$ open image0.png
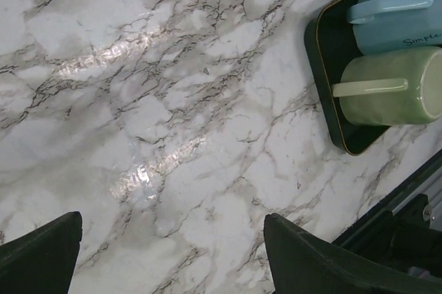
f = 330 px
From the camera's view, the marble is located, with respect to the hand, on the left.
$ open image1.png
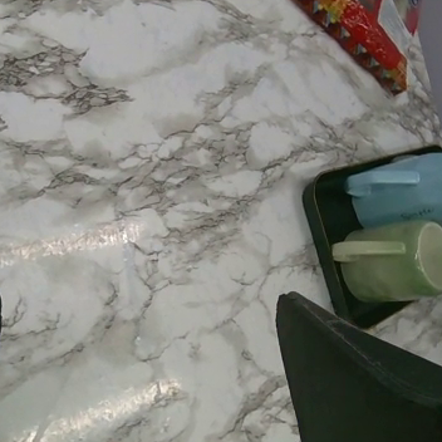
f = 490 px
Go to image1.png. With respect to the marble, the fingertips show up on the right side of the frame.
